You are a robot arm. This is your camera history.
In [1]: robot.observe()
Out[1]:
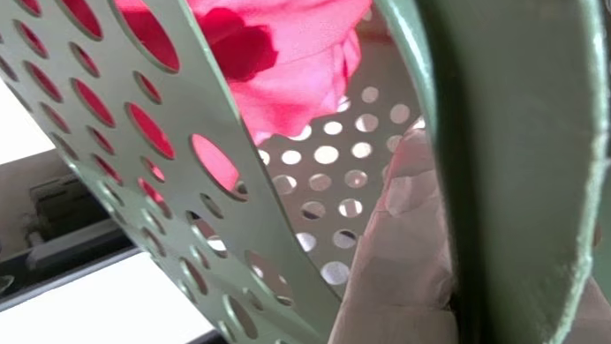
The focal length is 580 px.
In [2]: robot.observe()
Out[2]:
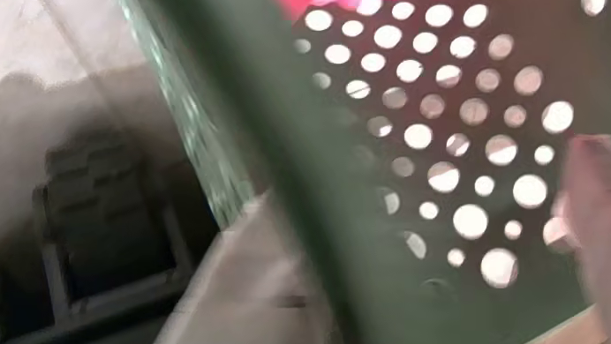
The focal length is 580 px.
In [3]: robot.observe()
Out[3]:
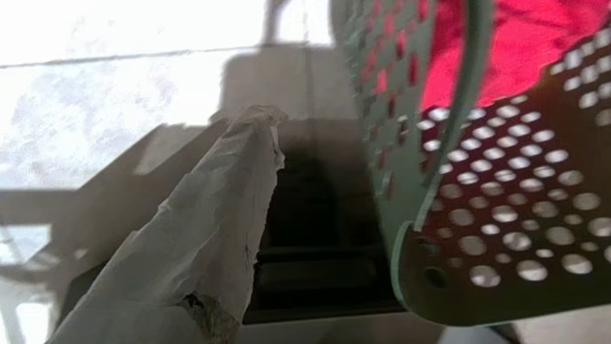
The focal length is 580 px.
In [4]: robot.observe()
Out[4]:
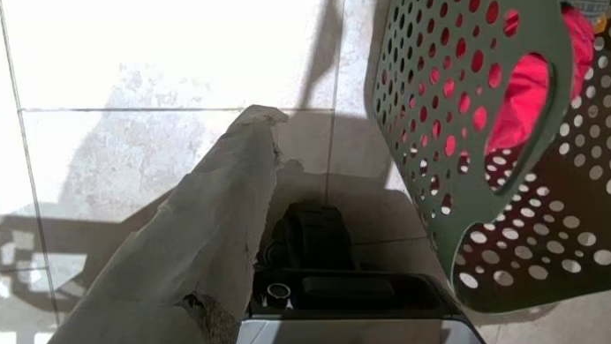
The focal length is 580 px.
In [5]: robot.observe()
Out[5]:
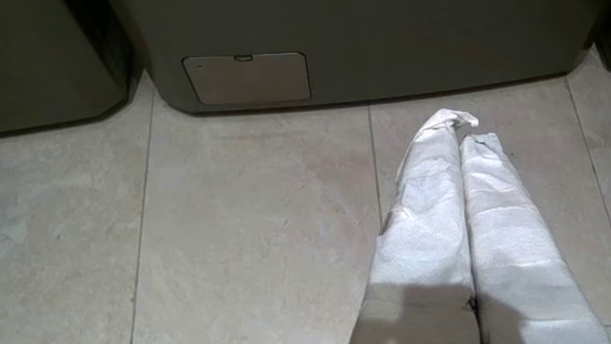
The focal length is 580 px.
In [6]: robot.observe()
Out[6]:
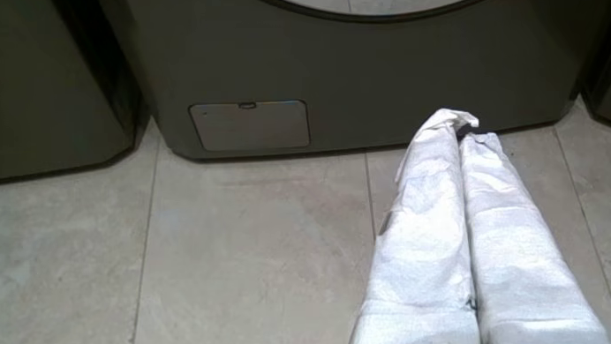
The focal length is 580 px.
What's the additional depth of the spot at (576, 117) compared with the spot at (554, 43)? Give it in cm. 19.1
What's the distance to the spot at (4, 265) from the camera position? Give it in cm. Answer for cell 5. 85.8
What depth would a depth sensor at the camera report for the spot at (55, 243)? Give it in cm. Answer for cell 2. 39.5
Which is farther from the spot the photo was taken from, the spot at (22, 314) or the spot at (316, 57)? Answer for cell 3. spot at (22, 314)
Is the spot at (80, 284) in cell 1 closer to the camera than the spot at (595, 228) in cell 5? yes
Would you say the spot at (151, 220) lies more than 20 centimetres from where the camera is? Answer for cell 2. yes
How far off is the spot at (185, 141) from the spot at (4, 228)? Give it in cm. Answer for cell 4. 22.8
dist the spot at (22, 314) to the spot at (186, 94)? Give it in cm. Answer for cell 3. 36.7
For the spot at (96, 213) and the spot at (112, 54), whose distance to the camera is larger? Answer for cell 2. spot at (112, 54)
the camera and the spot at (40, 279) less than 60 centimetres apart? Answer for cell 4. no
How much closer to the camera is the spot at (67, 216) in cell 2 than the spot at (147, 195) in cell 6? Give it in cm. 55.2
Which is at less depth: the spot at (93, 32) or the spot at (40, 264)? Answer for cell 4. spot at (93, 32)
